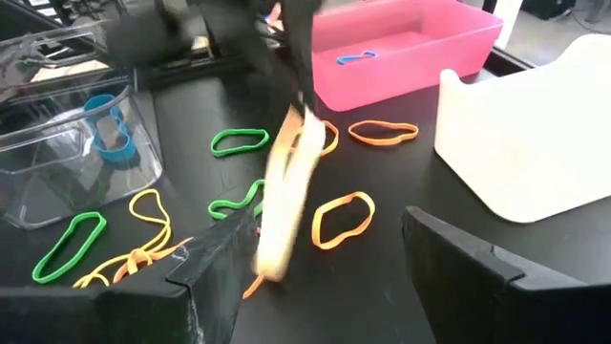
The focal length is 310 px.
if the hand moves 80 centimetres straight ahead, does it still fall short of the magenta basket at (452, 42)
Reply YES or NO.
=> NO
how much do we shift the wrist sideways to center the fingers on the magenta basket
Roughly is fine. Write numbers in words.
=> right: seventeen centimetres
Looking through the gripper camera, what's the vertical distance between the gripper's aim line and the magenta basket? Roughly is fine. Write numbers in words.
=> up: seven centimetres
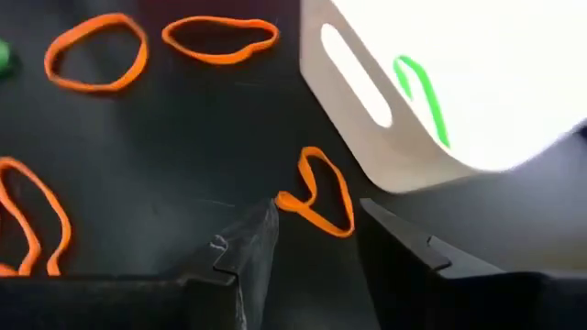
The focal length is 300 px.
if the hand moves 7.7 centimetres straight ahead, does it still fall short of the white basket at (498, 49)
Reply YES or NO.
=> YES
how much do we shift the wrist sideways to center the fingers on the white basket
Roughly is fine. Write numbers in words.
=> right: fifteen centimetres
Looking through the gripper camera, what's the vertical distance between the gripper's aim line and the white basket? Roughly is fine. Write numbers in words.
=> up: six centimetres
